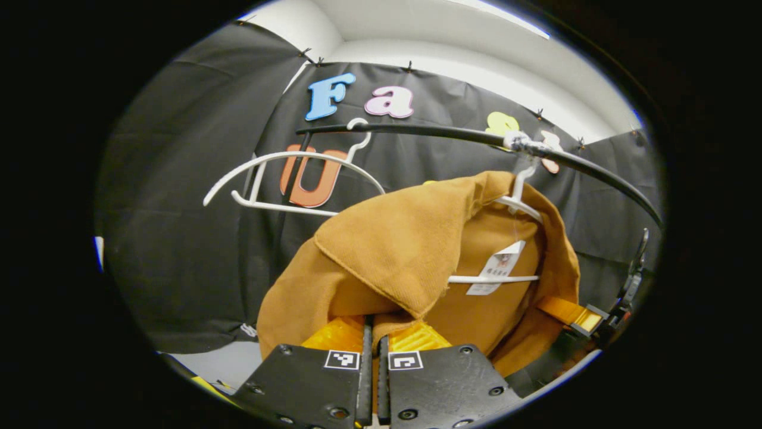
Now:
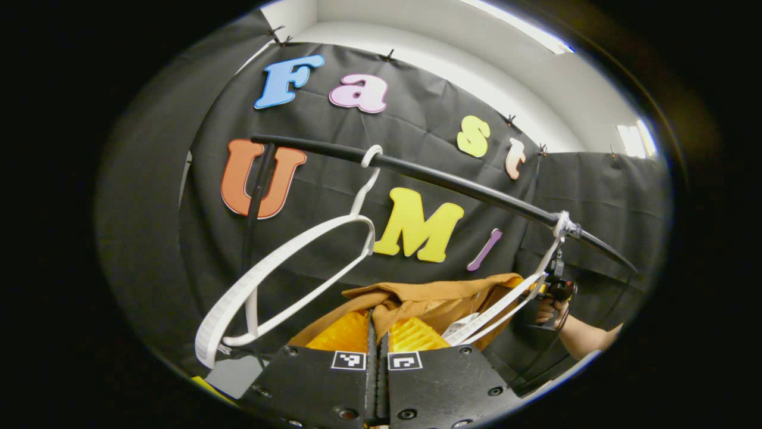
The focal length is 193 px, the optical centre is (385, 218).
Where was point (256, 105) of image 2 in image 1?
[306, 117]
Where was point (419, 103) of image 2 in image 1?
[444, 105]
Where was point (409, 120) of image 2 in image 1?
[436, 121]
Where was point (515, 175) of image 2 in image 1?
[554, 169]
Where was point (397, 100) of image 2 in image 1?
[423, 105]
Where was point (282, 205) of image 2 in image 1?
[329, 195]
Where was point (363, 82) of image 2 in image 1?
[391, 93]
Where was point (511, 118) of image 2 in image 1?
[539, 112]
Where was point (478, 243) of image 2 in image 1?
hidden
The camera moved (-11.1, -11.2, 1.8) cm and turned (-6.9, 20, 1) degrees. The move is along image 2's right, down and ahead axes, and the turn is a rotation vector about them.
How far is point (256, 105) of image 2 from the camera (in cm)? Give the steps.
Same point in image 1: (306, 117)
Lens distortion: too large to triangulate
Depth by eye ~ 46.0 cm
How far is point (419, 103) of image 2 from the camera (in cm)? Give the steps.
Same point in image 1: (444, 105)
Lens distortion: too large to triangulate
Depth by eye ~ 59.2 cm
